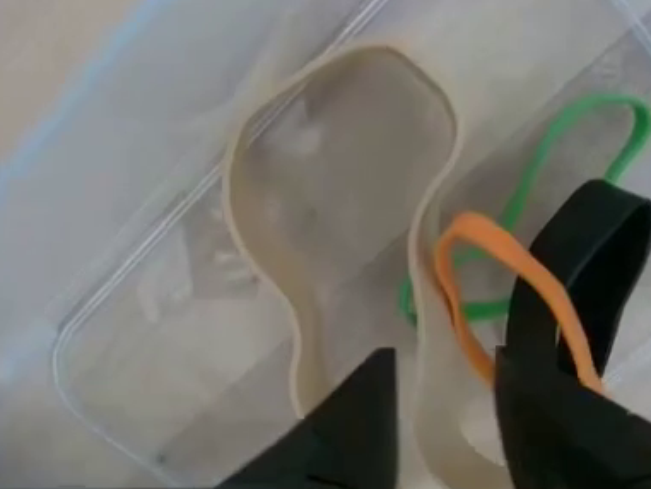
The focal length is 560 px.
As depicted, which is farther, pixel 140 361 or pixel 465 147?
pixel 140 361

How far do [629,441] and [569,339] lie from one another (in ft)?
0.16

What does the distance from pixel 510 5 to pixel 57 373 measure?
0.15 meters

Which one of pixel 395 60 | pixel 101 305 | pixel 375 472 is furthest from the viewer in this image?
pixel 101 305

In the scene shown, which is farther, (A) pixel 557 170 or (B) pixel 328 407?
(A) pixel 557 170

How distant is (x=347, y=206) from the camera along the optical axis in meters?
0.14

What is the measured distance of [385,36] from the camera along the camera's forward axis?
130mm

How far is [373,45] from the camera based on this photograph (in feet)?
0.41

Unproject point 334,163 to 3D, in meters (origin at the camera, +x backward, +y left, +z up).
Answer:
(-0.138, -0.003, 0.020)

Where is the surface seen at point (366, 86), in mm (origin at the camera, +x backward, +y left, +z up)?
(-133, -10, 38)

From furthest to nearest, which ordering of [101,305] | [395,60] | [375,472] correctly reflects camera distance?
[101,305] → [395,60] → [375,472]

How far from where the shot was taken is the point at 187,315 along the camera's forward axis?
0.15 metres

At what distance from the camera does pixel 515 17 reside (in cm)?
12.7

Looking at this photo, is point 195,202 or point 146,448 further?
point 146,448

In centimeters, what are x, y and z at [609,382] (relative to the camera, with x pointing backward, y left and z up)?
(-15.1, -8.3, -4.0)

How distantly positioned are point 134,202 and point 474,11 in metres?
0.09

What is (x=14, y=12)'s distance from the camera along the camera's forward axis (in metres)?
0.13

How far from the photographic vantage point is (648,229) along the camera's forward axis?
0.362 feet

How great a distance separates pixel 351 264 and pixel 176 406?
2.53 inches

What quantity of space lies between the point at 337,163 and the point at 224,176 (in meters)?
0.03

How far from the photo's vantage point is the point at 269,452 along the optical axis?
2.61 inches

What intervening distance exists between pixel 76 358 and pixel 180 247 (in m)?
0.04

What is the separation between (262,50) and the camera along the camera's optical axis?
132 millimetres
